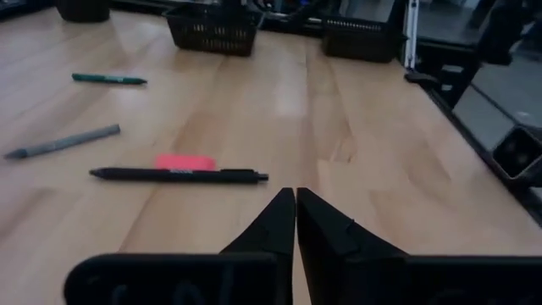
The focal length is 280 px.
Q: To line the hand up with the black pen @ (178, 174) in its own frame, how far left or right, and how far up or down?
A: 9.0 cm left, then 3.8 cm down
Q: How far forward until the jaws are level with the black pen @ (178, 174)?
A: 11.3 cm
